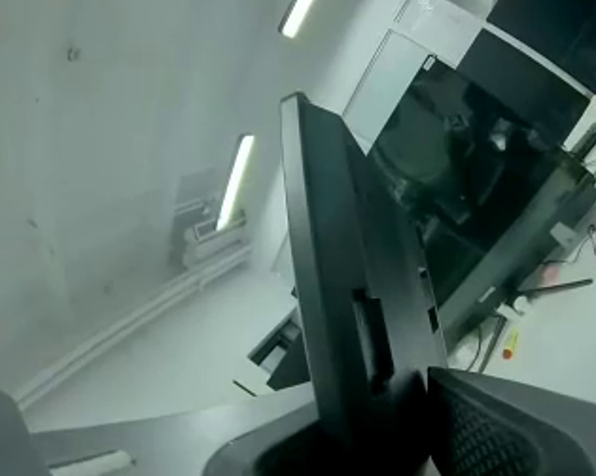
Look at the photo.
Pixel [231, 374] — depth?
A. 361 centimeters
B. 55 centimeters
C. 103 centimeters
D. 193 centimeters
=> A
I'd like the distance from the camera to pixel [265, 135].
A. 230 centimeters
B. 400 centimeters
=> B
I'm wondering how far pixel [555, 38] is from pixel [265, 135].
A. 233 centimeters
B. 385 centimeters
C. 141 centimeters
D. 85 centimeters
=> B
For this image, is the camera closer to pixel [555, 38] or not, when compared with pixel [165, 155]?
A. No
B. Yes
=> B
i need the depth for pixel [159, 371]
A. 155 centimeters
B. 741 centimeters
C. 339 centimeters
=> C
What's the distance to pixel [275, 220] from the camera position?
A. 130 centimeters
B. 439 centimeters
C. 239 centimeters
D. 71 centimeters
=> B
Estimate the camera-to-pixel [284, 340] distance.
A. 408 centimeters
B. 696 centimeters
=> A
